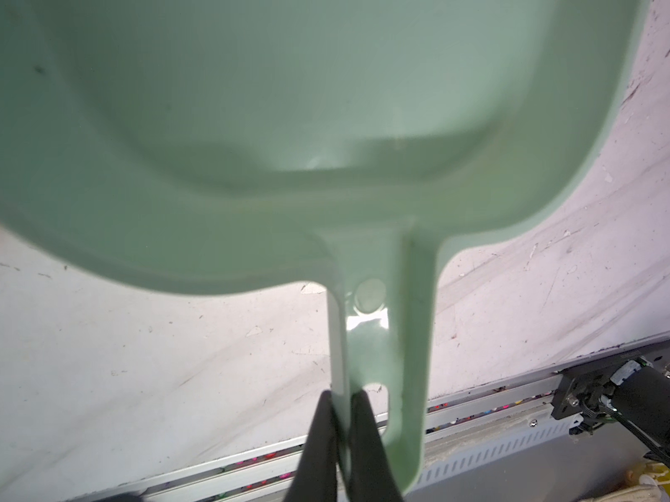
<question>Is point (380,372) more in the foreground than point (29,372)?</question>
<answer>Yes.</answer>
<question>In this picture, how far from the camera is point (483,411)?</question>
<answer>0.290 m.</answer>
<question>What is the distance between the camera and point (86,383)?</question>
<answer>0.158 m.</answer>
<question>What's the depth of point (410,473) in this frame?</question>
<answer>0.089 m.</answer>
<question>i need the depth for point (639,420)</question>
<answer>0.288 m.</answer>
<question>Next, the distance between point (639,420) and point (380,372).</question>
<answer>0.392 m.</answer>
